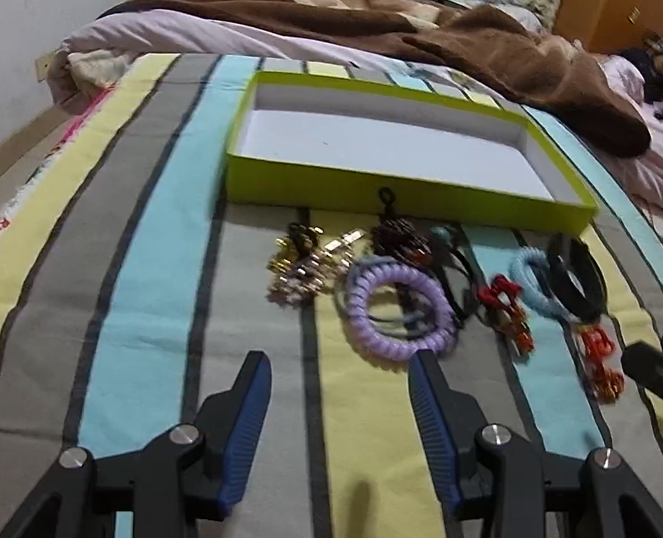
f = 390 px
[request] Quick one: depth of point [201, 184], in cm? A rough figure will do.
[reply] 24
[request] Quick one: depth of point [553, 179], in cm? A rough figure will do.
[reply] 31
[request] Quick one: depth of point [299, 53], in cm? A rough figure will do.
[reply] 57
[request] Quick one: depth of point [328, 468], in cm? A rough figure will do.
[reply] 14
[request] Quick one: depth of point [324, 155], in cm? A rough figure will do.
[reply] 28
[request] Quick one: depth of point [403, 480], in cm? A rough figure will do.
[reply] 14
